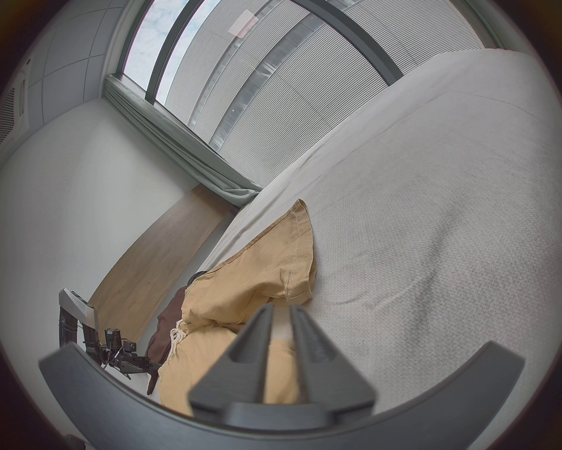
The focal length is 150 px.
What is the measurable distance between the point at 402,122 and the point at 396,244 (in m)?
0.280

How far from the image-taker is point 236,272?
12.44 inches

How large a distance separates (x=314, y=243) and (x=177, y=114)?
1691 millimetres

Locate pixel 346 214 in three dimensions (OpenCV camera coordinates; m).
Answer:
(0.083, -0.014, 0.182)

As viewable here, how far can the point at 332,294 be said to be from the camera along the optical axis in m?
0.119

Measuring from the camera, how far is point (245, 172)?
1.250m

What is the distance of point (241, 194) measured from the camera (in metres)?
1.268

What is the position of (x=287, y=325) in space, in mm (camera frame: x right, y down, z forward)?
(7, 97, 132)

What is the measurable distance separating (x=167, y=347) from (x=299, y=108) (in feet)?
4.486

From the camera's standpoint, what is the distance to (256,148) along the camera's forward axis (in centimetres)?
109.7

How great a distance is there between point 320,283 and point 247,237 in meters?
0.382

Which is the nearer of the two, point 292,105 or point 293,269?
point 293,269

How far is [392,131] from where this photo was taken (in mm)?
216

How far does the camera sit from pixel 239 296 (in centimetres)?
15.2

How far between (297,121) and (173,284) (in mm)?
1370

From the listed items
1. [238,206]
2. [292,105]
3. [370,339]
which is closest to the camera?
[370,339]

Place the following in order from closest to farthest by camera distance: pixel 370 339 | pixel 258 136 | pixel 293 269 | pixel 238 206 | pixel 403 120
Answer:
pixel 370 339 → pixel 293 269 → pixel 403 120 → pixel 258 136 → pixel 238 206

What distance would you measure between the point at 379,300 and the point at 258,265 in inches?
8.28

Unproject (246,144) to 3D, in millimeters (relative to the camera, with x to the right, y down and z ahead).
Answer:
(-263, -635, 1093)

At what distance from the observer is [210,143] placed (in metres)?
1.151

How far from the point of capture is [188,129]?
1097mm

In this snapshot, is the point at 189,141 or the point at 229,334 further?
the point at 189,141

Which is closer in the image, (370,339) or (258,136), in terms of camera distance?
(370,339)
